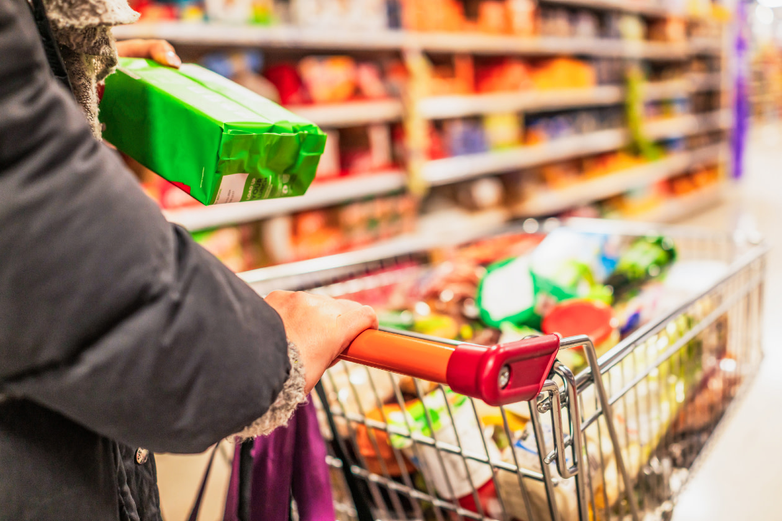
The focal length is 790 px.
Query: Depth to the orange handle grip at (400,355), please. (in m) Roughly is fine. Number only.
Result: 0.68
